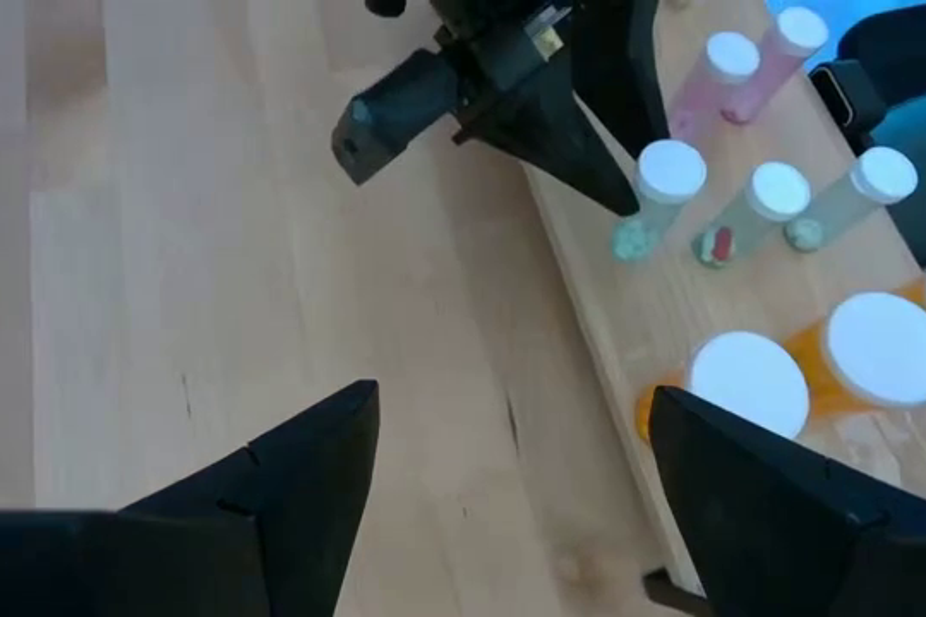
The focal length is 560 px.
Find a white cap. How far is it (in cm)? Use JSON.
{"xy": [885, 343], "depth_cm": 21.3}
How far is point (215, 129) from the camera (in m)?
0.350
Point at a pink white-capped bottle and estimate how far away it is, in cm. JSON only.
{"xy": [726, 65], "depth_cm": 26.4}
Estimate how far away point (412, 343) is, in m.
0.314
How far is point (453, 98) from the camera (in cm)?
17.9
